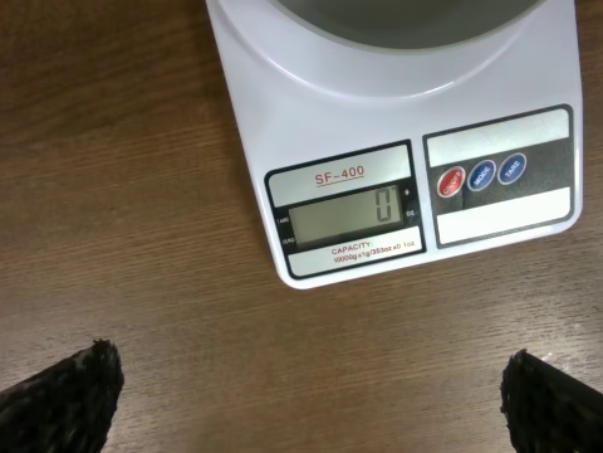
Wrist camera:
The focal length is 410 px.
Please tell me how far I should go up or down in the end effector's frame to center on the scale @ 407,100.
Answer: Up: 4.4 centimetres.
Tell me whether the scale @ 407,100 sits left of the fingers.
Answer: No.
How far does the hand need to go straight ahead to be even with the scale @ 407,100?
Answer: 11.3 centimetres.
